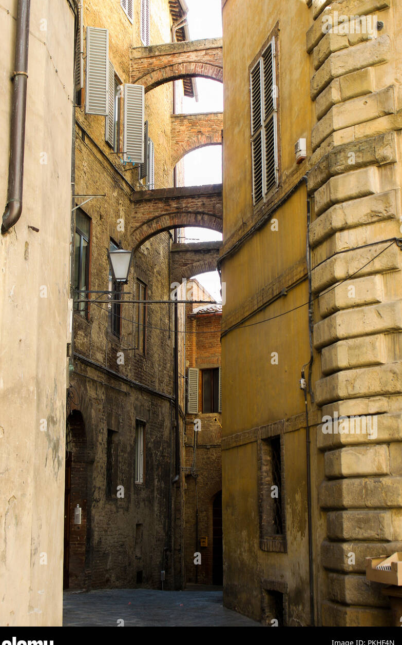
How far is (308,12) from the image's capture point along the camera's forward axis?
9.19 m

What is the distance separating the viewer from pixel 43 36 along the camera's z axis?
675cm

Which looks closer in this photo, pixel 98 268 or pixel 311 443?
pixel 311 443

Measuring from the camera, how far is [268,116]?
35.8 ft

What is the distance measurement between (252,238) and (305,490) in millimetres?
4156

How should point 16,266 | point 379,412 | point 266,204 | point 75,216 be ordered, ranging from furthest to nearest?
1. point 75,216
2. point 266,204
3. point 379,412
4. point 16,266

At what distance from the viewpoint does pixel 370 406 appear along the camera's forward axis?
7.36 m

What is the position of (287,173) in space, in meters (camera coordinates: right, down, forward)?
(1.08, -1.86, 9.86)

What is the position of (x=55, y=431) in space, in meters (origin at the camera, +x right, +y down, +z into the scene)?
(-1.23, 0.92, 6.71)

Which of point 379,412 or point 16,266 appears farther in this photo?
point 379,412

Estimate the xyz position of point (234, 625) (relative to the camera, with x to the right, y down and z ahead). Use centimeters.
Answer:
(42, 379, 998)

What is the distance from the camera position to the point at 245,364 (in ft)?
38.0

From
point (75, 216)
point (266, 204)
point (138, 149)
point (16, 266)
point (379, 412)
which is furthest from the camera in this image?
point (138, 149)

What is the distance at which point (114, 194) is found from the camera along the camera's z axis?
58.4 ft

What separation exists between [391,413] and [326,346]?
1122 millimetres

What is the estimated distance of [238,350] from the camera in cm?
1200

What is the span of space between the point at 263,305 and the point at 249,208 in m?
1.84

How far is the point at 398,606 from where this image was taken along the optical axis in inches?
253

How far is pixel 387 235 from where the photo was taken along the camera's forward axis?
24.8 ft

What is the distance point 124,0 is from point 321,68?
1261 cm

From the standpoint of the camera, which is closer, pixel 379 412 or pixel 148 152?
pixel 379 412

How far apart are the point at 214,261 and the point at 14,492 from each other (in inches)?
722

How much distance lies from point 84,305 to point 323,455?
8.27m
